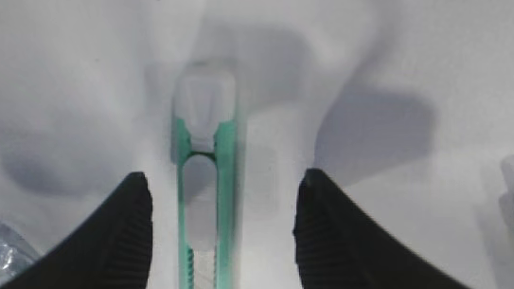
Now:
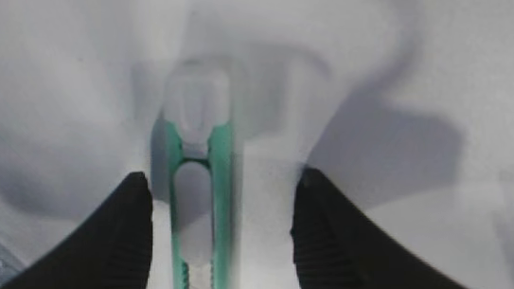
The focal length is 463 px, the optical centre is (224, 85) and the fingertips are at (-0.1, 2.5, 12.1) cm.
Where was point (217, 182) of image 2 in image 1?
[222, 174]
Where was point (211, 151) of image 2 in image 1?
[217, 145]
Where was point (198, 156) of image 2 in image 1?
[204, 150]
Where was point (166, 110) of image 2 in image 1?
[176, 107]
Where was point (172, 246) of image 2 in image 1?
[178, 233]
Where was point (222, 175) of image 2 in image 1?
[227, 168]
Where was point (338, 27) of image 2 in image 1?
[334, 25]
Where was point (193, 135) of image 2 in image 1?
[201, 130]
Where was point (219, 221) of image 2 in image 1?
[222, 210]
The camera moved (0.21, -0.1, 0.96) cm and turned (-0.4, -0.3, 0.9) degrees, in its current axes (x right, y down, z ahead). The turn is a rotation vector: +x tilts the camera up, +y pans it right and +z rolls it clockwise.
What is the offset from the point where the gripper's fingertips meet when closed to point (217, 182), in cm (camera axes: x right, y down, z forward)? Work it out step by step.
Match in image 1: (222, 174)
Lens distortion: small
With the camera's turn undone = (222, 174) rotated by (0.4, 0.3, -0.9) degrees = (226, 171)
Disparity in y = 171 - 182 = -11 px
Pixels from centre = 171 - 85 = 86 px
Depth = (focal length × move down - pixels from centre × move ahead) / disparity = (463 × (-0.1) - 86 × 0.96) / (-11) = (-46.3 - 82.56) / (-11) = -128.86 / (-11) = 11.7 cm
Right of the camera = (x - centre x) × depth / focal length = (217 - 224) × 11.7 / 463 = -0.2 cm
Down from the camera = (y - centre y) × depth / focal length = (182 - 85) × 11.7 / 463 = 2.5 cm
From the fingertips = (right, down, depth) - fingertips = (-0.2, 2.5, 11.7) - (-0.1, 2.5, 12.1) = (-0.1, 0.0, -0.4) cm
Between the fingers? yes
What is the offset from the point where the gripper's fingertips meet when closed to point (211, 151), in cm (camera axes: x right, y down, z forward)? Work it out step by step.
Match in image 1: (217, 145)
Lens distortion: small, but the parallax is too slight for a reliable depth
Estimated depth ≈ 11.1 cm
Right of the camera = (x - centre x) × depth / focal length = (211 - 224) × 11.1 / 463 = -0.3 cm
Down from the camera = (y - centre y) × depth / focal length = (151 - 85) × 11.1 / 463 = 1.6 cm
From the fingertips = (right, down, depth) - fingertips = (-0.3, 1.6, 11.1) - (-0.1, 2.5, 12.1) = (-0.2, -0.9, -1.0) cm
Between the fingers? maybe
